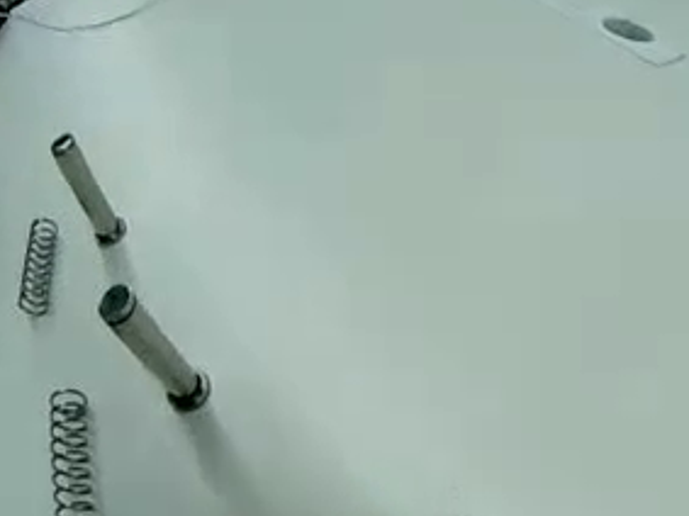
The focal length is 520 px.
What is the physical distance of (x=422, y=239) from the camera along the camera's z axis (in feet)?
0.675

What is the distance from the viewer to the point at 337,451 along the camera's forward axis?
155mm

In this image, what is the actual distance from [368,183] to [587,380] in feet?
0.417

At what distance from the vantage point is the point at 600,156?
230 millimetres

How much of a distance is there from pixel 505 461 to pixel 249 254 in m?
0.129

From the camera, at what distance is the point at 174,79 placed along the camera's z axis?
31.9 centimetres

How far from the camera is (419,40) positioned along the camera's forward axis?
1.037 ft

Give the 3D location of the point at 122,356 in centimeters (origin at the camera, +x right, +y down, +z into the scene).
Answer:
(-9.0, 3.5, 18.8)

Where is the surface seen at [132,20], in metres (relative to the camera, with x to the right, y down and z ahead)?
(-0.207, -0.219, 0.412)

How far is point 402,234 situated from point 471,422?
0.274 feet

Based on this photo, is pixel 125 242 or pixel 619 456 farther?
pixel 125 242

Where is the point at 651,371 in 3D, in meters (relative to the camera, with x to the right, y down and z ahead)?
(0.109, 0.040, 0.156)

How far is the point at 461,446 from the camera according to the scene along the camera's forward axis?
0.150m

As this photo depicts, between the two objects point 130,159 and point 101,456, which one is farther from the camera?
point 130,159

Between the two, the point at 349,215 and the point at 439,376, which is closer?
the point at 439,376

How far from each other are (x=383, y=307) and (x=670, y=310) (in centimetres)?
11.4

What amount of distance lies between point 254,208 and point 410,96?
0.357 feet

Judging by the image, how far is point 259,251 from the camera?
8.34 inches

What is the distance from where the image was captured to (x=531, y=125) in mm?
248

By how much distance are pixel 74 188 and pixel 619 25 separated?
379mm

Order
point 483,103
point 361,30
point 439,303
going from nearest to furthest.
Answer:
point 439,303, point 483,103, point 361,30

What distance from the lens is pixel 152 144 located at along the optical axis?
0.896ft

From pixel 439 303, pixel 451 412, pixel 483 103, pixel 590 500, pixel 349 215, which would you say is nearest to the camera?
pixel 590 500
